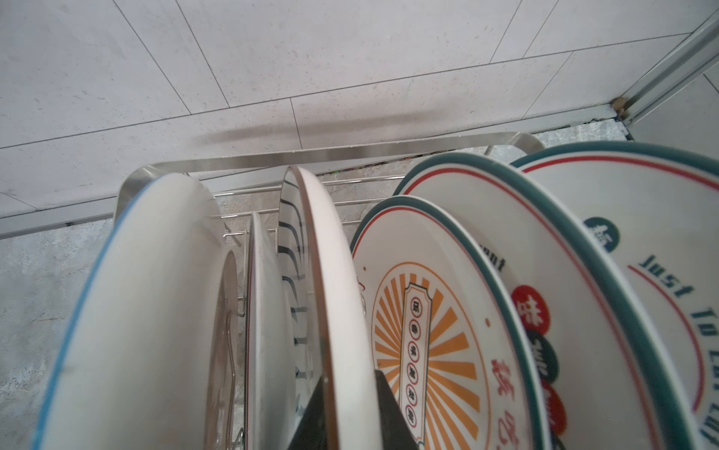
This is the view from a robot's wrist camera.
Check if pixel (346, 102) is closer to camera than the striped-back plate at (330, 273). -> No.
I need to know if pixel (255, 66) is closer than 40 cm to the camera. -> Yes.
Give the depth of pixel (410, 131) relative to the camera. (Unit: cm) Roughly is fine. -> 33
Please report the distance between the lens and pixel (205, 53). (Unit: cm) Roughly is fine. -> 20
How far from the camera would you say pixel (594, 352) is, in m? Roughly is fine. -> 0.07
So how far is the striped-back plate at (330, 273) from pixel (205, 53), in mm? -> 229
